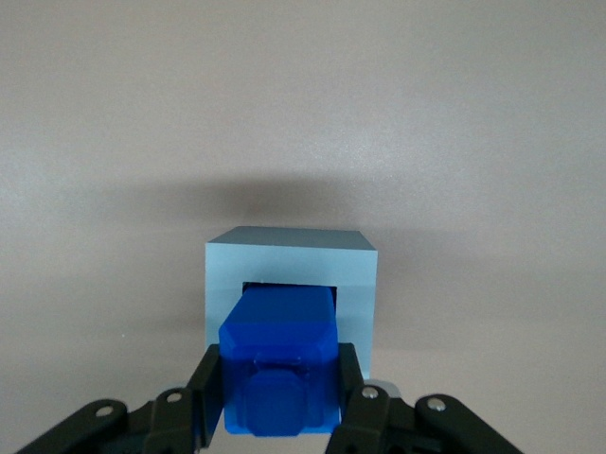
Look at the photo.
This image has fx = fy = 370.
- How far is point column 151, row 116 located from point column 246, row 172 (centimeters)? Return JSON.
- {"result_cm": 8.0}
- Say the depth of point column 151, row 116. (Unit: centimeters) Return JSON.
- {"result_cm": 26.5}
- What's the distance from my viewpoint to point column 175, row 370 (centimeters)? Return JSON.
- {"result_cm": 28.2}
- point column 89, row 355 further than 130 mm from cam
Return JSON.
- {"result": true}
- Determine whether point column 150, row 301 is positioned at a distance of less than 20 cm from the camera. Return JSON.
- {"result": false}
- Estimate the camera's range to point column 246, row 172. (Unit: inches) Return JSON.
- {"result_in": 10.5}
